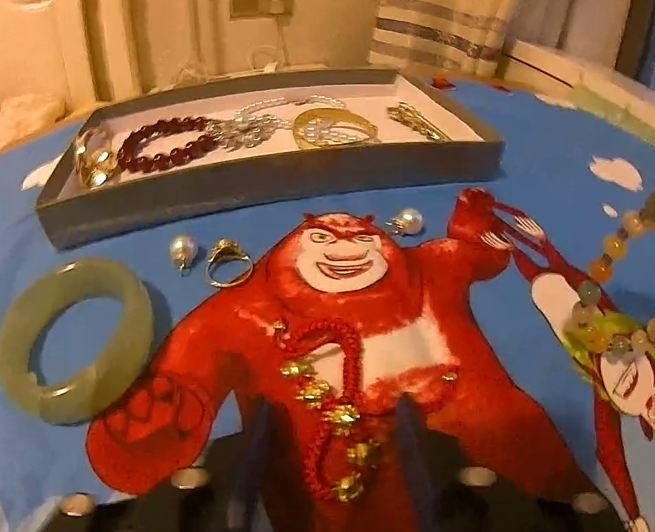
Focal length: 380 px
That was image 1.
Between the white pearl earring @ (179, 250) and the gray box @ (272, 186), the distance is 0.063 meters.
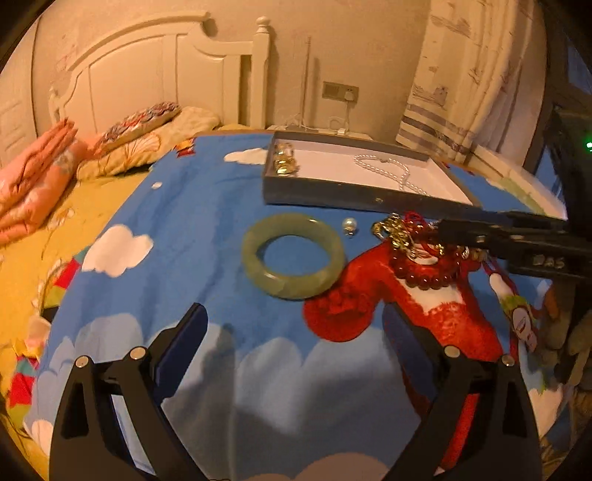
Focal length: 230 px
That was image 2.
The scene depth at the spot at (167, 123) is 0.720 meters.
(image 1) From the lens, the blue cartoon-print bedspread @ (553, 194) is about 0.247 meters away.
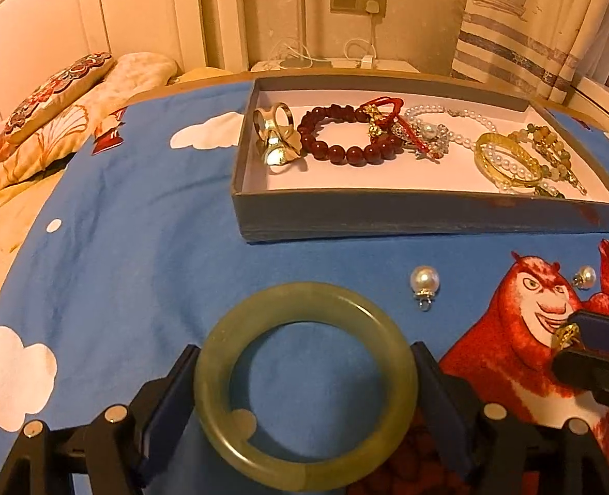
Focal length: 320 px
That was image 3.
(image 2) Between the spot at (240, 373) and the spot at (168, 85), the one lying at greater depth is the spot at (168, 85).
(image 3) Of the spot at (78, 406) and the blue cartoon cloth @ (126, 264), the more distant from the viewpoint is the blue cartoon cloth @ (126, 264).
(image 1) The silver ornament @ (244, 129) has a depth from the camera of 0.267 meters.
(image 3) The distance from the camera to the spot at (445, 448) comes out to 0.071 meters.
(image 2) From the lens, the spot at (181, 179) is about 0.258 meters away.
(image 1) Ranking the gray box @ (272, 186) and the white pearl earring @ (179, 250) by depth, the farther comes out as the gray box.
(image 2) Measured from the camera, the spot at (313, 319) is 0.144 meters away.
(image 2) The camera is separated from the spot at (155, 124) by 0.662 meters.
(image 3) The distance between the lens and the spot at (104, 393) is 0.106 meters.
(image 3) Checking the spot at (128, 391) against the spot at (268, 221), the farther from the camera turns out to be the spot at (268, 221).
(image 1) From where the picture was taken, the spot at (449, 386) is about 0.133 meters away.
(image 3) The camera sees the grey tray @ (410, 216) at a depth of 0.152 meters.
